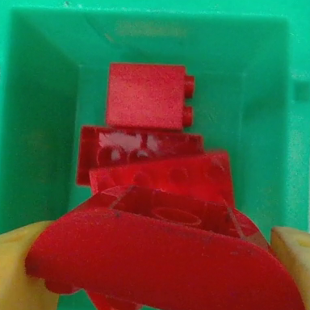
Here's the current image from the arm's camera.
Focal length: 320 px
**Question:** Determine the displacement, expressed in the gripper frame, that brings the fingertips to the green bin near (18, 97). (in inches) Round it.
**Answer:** 2 inches left; 1 inch up; 2 inches forward

